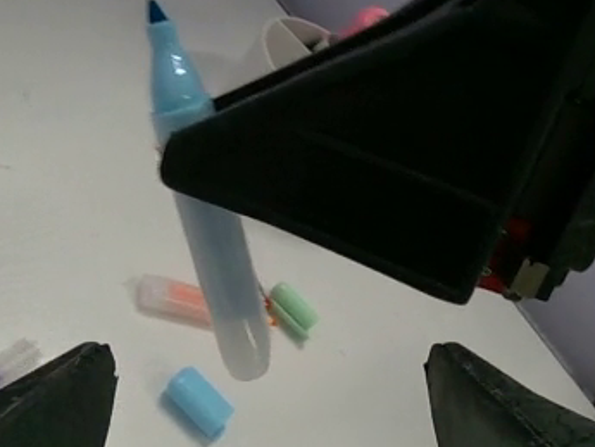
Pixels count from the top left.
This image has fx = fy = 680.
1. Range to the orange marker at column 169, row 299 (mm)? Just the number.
435
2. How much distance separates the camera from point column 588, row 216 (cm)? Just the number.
14.5
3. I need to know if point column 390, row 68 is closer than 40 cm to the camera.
yes
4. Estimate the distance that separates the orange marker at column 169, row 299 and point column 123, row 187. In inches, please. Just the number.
4.0
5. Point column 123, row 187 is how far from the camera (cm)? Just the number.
48.9
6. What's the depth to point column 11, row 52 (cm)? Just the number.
50.8
